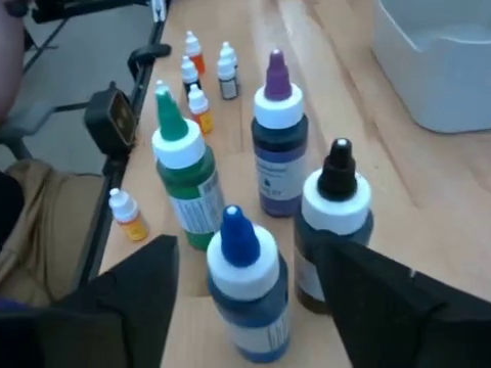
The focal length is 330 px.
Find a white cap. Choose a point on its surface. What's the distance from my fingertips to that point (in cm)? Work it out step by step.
Where the fingertips would meet: at (248, 242), depth ≈ 10.9 cm
White cap: at (123, 203), depth ≈ 23.0 cm
Ahead = object depth - fingertip depth = 23.0 - 10.9 = 12.1 cm
Right of the fingertips ≈ -7.5 cm
Down from the fingertips ≈ -0.6 cm
Total distance = sqrt(ahead^2 + right^2 + down^2) = sqrt(12.1^2 + (-7.5)^2 + (-0.6)^2) = 14.2 cm
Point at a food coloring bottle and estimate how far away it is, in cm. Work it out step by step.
Position in the image: (333, 218)
Opposite edges: (295, 216), (370, 236)
Apparent size = sqrt((370 - 295)^2 + (236 - 216)^2) = 78 px
Physical size ≈ 3.3 cm
Depth = focal length * physical size / apparent size = 330 * 3.3 / 78 = 14.0 cm
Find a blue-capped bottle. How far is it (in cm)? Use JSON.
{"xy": [248, 266], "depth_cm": 11.8}
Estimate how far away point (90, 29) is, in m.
2.876
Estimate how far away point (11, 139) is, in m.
0.693
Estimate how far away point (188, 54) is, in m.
0.394
